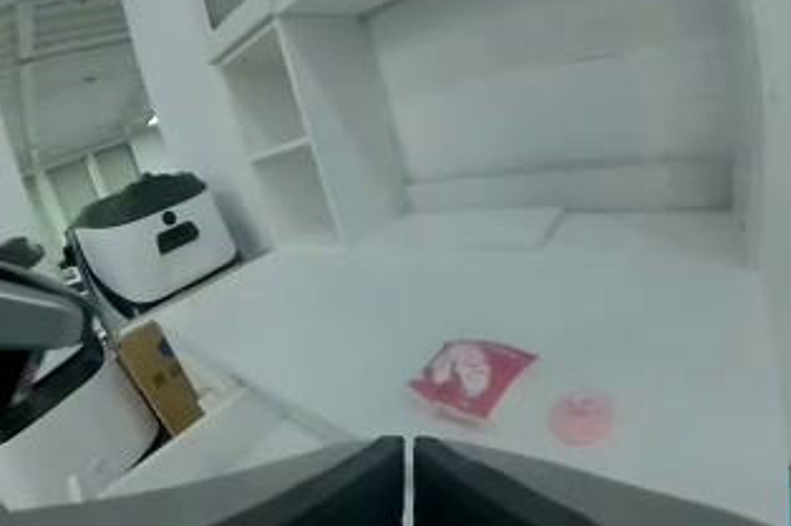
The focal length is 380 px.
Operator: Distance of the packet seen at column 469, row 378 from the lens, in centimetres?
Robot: 30.4
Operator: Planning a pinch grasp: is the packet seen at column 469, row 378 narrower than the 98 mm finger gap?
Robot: Yes.
